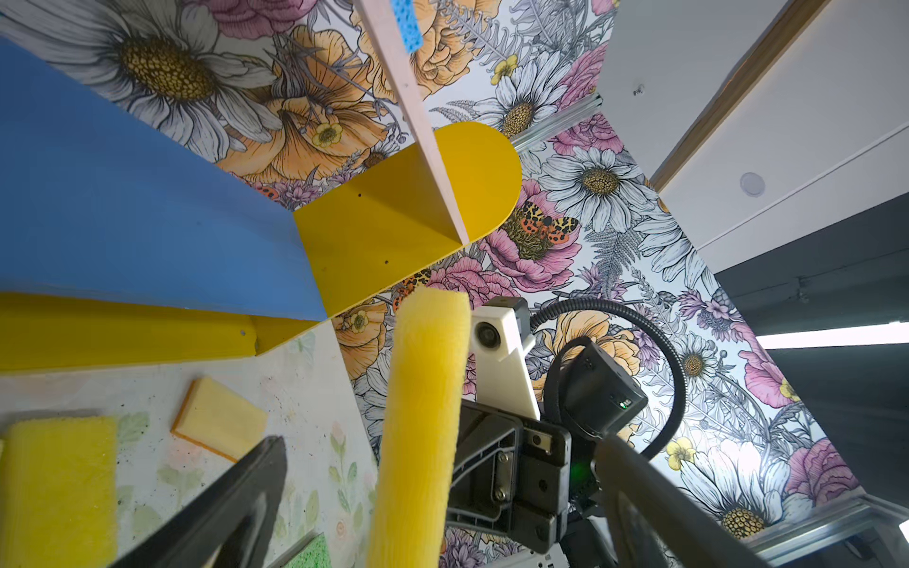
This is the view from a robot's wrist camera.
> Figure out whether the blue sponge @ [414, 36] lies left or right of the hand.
Left.
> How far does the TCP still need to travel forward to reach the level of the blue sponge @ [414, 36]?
171 millimeters.
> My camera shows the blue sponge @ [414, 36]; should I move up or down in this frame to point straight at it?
Up.
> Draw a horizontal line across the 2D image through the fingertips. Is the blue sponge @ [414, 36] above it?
Yes.
